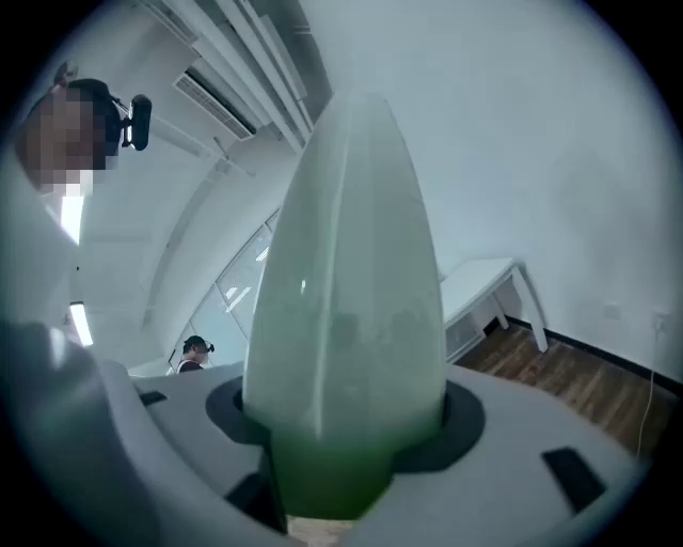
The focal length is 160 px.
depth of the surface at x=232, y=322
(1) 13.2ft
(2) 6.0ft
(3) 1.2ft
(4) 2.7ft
2
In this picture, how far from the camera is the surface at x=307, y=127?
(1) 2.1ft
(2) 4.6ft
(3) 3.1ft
2
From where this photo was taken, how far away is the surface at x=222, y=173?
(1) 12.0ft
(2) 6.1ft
2
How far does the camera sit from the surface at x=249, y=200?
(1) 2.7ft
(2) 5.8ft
2
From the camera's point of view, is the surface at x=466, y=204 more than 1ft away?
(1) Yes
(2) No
1
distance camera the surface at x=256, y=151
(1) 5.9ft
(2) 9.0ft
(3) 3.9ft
1
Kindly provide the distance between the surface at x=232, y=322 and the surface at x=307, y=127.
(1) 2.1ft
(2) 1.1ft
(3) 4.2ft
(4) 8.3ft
4
